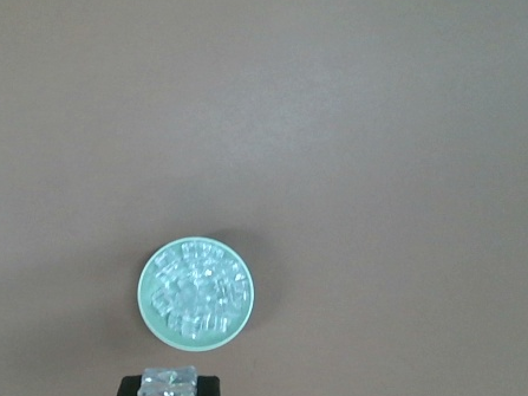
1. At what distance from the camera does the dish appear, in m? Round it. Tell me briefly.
The distance from the camera to the dish is 0.53 meters.
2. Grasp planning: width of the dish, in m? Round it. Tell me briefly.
The breadth of the dish is about 0.14 meters.
